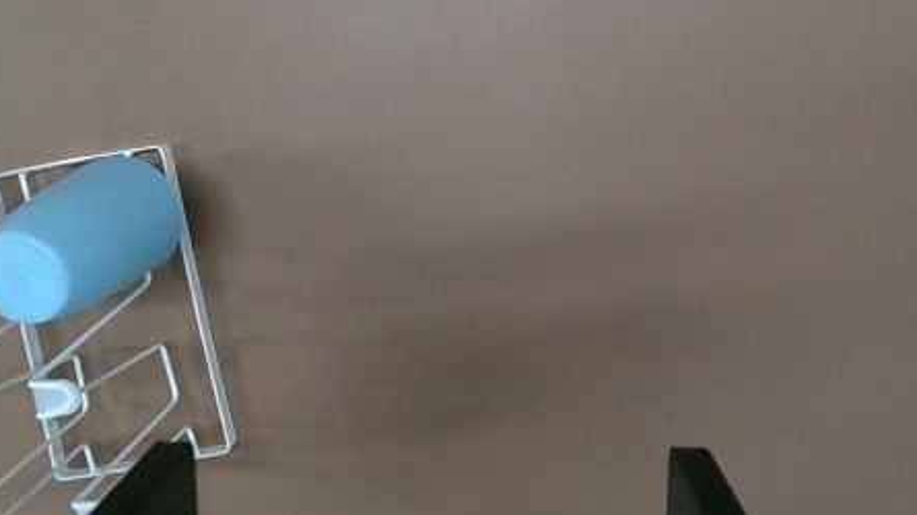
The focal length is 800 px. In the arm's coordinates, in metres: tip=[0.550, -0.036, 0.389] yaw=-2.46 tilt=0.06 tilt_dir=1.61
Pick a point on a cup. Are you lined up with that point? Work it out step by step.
Cup: pixel (75, 239)
Going straight down, the gripper lands at: (493, 169)
Offset right in the image: about -0.217 m
Offset up in the image: about -0.012 m
Image right, in the arm's axes = (cos(yaw), sin(yaw)) = (cos(-2.46), sin(-2.46)) = (-0.777, -0.630)
Image up, in the arm's axes = (-sin(yaw), cos(yaw)) = (0.630, -0.777)
Move = offset right * image right + offset up * image up = -0.217 * (-0.777, -0.630) + (-0.012) * (0.630, -0.777) = (0.161, 0.146) m
New position = tip + move = (0.550, -0.036) + (0.161, 0.146) = (0.711, 0.110) m
Length of the move = sqrt(0.161^2 + 0.146^2) = 0.217 m
Lined up (within 0.02 m)? 0.217 >= 0.02, so no
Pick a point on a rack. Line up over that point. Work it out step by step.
Rack: pixel (207, 334)
Going straight down, the gripper lands at: (493, 169)
Offset right in the image: about -0.206 m
Offset up in the image: about -0.114 m
Image right, in the arm's axes = (cos(yaw), sin(yaw)) = (cos(-2.46), sin(-2.46)) = (-0.777, -0.630)
Image up, in the arm's axes = (-sin(yaw), cos(yaw)) = (0.630, -0.777)
Move = offset right * image right + offset up * image up = -0.206 * (-0.777, -0.630) + (-0.114) * (0.630, -0.777) = (0.088, 0.218) m
New position = tip + move = (0.550, -0.036) + (0.088, 0.218) = (0.638, 0.182) m
Length of the move = sqrt(0.088^2 + 0.218^2) = 0.235 m
Already lined up (within 0.02 m)? 0.235 >= 0.02, so no
